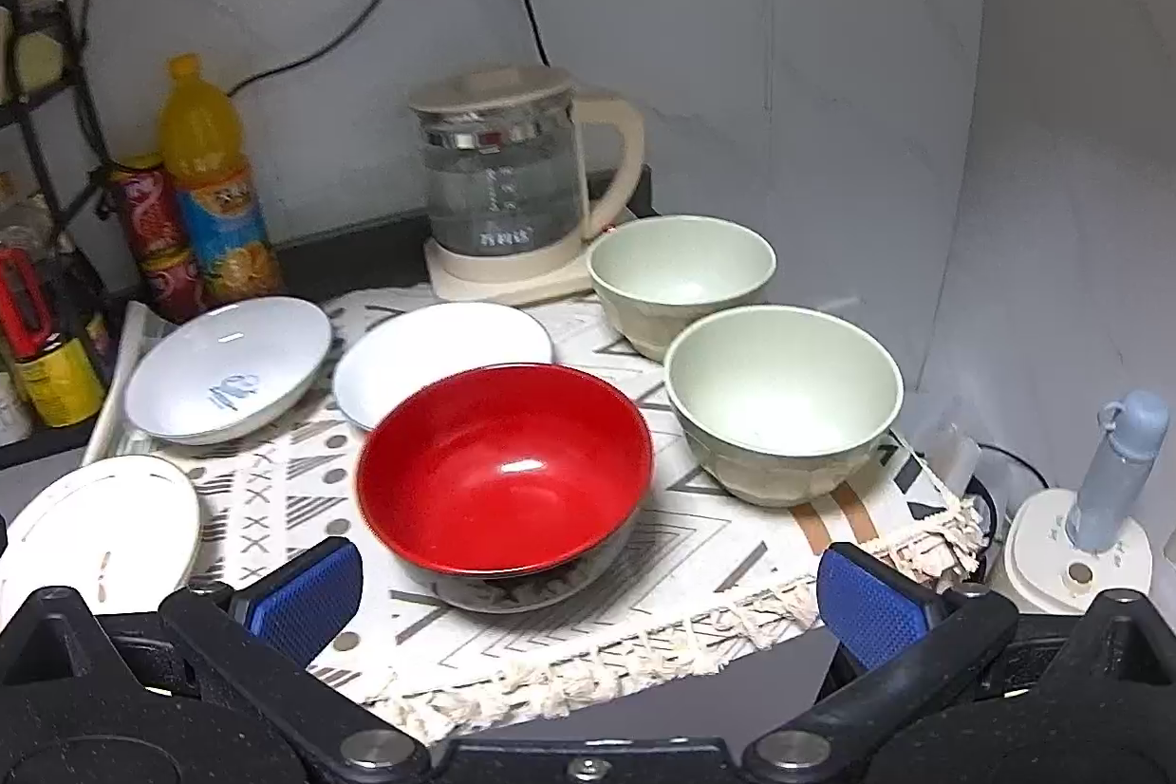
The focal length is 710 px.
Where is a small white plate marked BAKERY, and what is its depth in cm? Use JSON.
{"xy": [413, 350], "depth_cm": 57.5}
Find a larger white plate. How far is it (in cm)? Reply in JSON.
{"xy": [233, 367], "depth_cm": 59.1}
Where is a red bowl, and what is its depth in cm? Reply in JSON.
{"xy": [502, 470], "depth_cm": 44.4}
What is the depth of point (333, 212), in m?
0.716
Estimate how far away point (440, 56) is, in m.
0.660
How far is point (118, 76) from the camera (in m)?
0.546
